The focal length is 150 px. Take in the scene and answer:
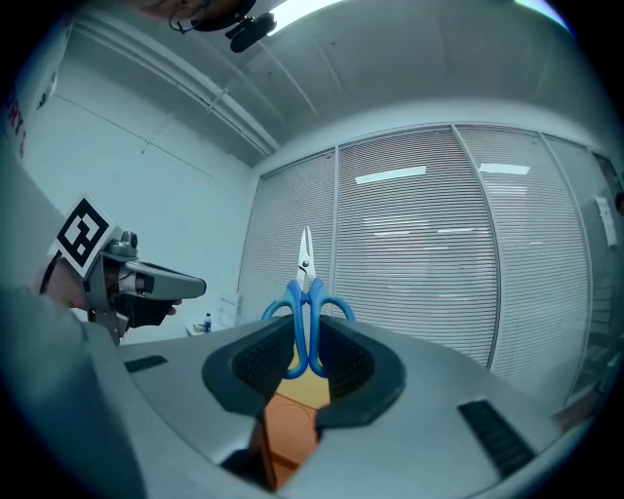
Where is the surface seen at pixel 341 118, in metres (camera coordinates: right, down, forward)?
(0.370, -1.544, 1.435)

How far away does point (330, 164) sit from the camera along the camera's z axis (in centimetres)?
136.0

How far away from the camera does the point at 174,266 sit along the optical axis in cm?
121.4

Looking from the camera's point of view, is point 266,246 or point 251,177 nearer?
point 266,246

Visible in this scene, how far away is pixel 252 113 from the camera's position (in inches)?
69.73

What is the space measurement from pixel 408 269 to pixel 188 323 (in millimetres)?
2158

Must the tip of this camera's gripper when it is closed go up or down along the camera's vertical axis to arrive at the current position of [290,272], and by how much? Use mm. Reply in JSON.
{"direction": "down", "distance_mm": 181}

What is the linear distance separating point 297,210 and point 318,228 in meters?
0.331

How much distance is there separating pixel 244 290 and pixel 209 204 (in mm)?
1142

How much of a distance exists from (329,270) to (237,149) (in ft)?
7.327

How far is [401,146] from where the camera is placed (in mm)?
1006

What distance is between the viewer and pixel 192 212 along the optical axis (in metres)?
1.402

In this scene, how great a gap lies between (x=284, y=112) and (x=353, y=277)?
105.45 inches

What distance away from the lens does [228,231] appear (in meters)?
1.809

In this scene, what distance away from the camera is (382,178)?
1037mm

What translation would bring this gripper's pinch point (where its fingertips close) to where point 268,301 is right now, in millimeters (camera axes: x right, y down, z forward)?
(-397, 477, 1214)

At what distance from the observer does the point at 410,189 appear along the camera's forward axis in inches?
35.74

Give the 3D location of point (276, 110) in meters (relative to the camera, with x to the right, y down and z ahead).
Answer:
(-0.532, -2.076, 1.754)

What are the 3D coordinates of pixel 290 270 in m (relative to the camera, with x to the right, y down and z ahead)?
(-0.187, 0.217, 1.283)

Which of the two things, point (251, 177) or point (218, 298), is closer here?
point (218, 298)

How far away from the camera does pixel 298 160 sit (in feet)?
5.189

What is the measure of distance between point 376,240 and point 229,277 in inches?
68.55

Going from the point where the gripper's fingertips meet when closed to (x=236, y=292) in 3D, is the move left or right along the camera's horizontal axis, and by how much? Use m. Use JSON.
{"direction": "left", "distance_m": 0.870}

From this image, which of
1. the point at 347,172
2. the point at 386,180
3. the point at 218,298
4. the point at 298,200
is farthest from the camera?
the point at 218,298

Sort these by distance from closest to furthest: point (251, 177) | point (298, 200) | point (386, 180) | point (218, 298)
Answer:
point (386, 180) < point (298, 200) < point (218, 298) < point (251, 177)

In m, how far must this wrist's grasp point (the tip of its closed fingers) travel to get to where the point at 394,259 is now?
0.943
